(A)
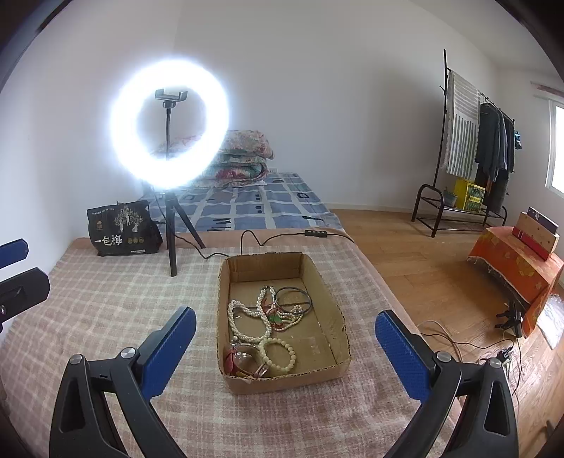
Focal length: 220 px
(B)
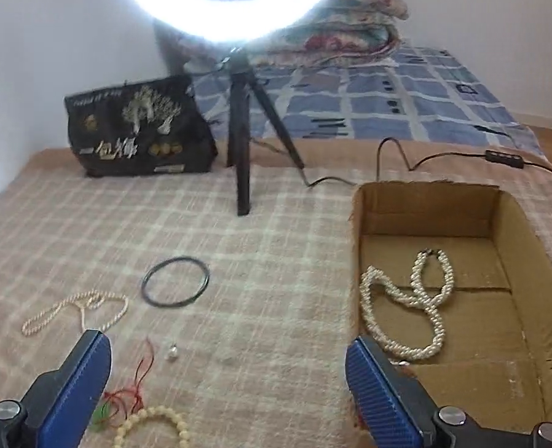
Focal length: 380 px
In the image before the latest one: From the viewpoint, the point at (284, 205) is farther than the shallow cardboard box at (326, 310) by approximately 609 mm.
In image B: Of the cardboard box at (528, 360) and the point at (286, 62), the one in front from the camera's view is the cardboard box at (528, 360).
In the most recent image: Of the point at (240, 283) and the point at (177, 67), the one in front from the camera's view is the point at (240, 283).
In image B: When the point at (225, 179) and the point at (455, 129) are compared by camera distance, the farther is the point at (455, 129).
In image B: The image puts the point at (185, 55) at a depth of 1132 mm.
